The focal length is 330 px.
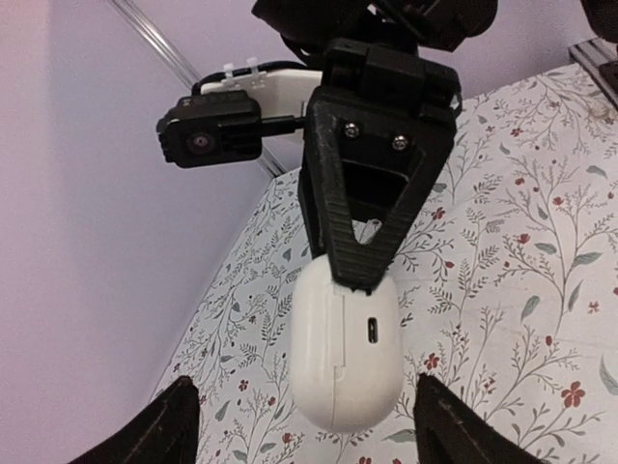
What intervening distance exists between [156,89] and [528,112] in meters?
0.726

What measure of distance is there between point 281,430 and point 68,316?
407 millimetres

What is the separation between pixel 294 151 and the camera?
31.34 inches

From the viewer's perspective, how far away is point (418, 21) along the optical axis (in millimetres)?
164

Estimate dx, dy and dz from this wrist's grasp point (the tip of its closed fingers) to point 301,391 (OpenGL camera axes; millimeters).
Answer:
(-2, 1, -1)

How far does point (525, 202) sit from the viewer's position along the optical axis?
0.944 feet

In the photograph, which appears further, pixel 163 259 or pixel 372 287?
pixel 163 259

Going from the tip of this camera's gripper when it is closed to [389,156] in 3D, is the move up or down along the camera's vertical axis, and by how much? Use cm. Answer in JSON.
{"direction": "up", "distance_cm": 8.3}

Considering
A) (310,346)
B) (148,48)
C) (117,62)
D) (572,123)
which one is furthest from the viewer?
(148,48)

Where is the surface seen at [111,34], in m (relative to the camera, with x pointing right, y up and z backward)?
(-0.451, 0.447, -0.581)

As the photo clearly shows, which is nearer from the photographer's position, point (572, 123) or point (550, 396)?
point (550, 396)

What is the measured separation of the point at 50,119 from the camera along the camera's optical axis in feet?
1.541

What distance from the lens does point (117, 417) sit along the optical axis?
1.475 ft

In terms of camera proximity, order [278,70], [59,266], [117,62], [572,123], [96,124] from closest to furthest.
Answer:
[278,70], [572,123], [59,266], [96,124], [117,62]

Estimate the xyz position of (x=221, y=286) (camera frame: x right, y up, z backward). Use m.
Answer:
(-0.157, -0.109, -0.593)

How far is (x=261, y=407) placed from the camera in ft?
1.081

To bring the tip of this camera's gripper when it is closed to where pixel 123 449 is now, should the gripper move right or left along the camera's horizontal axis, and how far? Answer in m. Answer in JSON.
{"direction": "left", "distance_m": 0.040}

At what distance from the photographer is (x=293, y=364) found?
10.2 cm

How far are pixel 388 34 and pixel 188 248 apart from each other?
1.884 ft

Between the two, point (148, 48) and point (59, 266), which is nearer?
point (59, 266)

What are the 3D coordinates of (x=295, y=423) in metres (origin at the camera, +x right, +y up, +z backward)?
(-0.010, -0.194, -0.288)

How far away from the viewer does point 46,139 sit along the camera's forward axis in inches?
18.20

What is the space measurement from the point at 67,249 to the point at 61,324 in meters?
0.128

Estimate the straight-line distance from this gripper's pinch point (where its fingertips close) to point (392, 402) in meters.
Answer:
0.028

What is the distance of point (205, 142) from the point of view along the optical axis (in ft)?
0.526

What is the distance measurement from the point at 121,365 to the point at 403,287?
490 millimetres

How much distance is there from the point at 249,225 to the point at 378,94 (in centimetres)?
59.1
